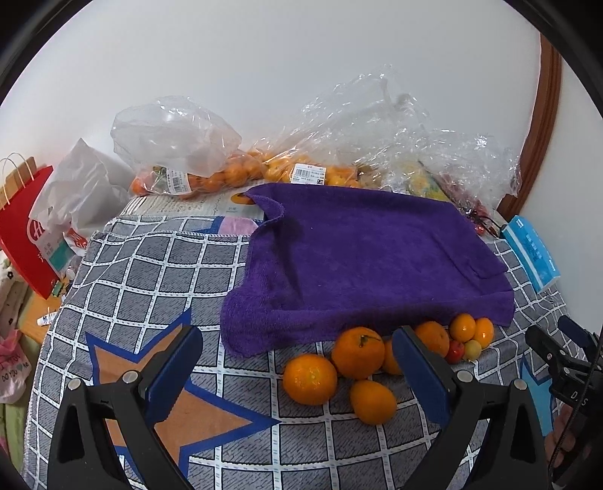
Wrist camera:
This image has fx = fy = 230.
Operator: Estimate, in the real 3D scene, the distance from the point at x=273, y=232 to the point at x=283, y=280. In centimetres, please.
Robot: 5.9
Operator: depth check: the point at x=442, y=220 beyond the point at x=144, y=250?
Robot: yes
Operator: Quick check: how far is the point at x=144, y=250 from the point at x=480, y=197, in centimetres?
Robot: 59.4
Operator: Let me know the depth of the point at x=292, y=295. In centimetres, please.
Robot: 20.9
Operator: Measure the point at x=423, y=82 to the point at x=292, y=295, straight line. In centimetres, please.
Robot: 47.7
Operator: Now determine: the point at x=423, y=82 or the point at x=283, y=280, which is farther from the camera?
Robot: point at x=423, y=82
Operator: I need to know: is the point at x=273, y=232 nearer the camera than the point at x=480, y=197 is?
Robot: yes
